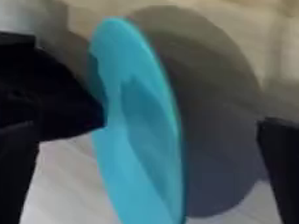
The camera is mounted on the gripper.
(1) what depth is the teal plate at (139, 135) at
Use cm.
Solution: 23.0
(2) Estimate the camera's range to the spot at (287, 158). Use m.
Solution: 0.162
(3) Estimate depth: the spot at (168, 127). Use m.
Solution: 0.188
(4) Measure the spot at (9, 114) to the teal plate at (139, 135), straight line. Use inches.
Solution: 2.5
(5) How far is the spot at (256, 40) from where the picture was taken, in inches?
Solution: 8.2
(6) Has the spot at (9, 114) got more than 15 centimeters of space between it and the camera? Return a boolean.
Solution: true
